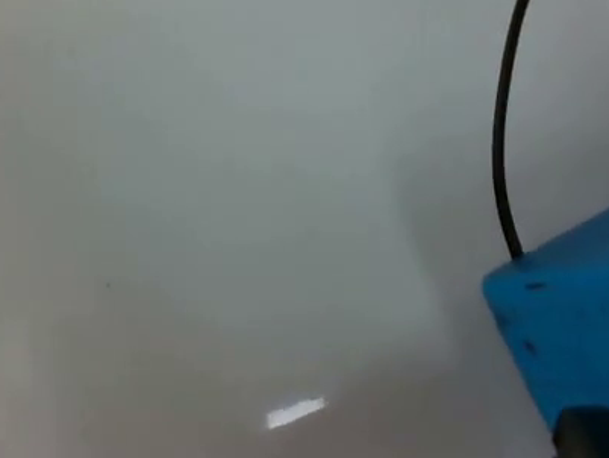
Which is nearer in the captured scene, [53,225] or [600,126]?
[53,225]

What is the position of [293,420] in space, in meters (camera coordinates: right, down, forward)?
(-0.002, 0.030, 0.144)

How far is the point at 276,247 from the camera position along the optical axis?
14.7 centimetres

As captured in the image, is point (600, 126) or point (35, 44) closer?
point (35, 44)

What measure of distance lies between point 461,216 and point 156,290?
5.2 centimetres

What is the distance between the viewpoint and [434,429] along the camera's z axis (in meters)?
0.149

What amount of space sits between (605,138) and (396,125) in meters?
0.038

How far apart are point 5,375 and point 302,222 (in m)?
0.051

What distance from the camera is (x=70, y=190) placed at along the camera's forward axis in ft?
0.461

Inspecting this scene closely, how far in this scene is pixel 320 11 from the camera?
6.10 inches

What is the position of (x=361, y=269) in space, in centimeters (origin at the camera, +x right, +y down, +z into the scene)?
(0.9, 0.6, 15.0)

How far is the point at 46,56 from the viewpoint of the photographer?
0.467ft

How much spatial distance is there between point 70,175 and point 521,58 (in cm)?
7.9

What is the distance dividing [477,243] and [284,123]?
1.49 inches

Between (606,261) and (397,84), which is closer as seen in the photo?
(606,261)

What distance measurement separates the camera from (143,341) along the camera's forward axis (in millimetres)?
140

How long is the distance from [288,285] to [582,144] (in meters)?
0.058

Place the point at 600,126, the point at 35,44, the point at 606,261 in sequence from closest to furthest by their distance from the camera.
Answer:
the point at 606,261
the point at 35,44
the point at 600,126

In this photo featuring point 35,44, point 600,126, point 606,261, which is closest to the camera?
point 606,261

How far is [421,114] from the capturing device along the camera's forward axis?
0.514ft

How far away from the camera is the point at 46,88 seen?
0.465 feet

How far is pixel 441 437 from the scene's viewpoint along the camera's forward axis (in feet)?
0.490

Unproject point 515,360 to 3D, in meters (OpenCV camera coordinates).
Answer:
(0.033, 0.021, 0.149)
